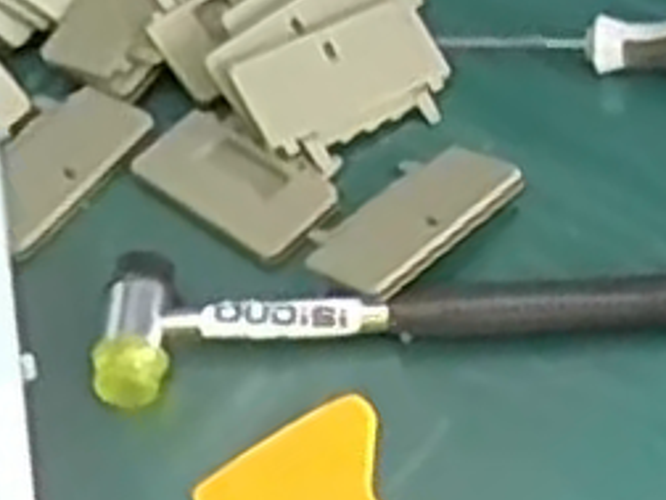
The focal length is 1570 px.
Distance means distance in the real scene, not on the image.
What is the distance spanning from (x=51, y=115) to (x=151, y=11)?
0.204 feet

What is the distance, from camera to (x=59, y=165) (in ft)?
2.278

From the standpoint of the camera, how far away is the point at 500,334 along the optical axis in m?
0.606

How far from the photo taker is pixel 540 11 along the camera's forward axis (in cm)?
89.9

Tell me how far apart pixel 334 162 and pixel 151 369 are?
0.403ft

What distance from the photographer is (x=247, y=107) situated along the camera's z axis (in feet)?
2.213

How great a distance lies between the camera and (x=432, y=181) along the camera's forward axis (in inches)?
25.21

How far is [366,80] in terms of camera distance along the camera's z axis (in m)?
0.681

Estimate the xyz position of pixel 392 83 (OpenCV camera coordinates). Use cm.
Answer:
(2.6, -7.1, 68.2)

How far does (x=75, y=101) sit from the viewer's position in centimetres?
72.0

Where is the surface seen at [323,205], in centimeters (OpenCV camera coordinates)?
(-0.3, -1.8, 65.9)

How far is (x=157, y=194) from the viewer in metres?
0.680

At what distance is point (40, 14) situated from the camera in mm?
738

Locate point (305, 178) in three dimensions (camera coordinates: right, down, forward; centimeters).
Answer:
(-1.0, -2.9, 66.8)
